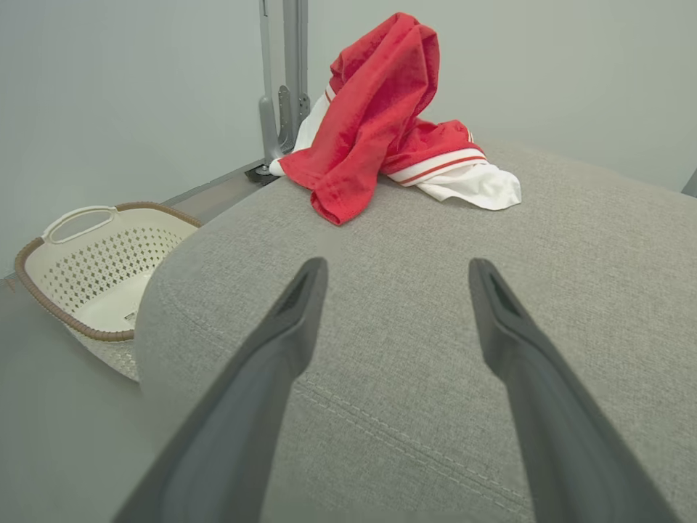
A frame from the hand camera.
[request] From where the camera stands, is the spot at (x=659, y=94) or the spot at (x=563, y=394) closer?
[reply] The spot at (x=563, y=394).
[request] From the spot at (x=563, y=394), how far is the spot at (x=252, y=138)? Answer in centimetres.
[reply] About 92.9 cm.
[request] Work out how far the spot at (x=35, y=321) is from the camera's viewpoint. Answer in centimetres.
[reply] About 56.8 cm.
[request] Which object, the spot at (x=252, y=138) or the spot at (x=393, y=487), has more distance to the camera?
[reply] The spot at (x=252, y=138).
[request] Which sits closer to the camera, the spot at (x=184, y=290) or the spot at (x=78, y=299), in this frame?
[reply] The spot at (x=184, y=290).
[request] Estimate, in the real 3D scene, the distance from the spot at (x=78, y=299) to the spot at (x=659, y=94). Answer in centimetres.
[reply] About 108.3 cm.
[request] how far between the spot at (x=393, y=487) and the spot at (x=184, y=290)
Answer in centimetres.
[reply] About 19.5 cm.
